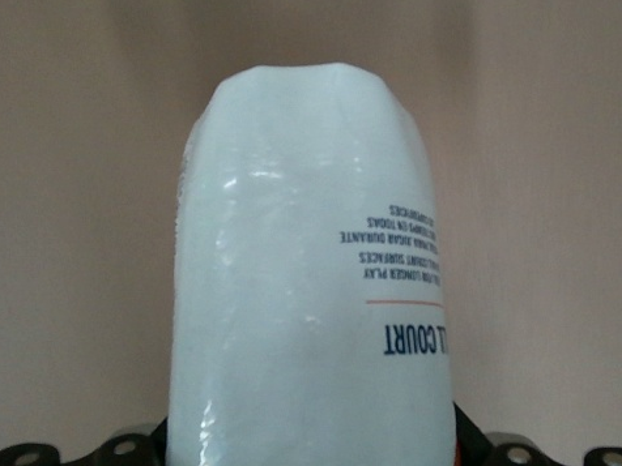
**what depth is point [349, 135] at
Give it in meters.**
0.12

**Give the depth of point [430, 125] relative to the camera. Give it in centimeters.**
22

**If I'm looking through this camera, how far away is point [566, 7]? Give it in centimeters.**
19

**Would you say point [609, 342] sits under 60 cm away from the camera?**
yes

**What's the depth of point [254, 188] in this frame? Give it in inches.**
5

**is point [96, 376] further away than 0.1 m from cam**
yes

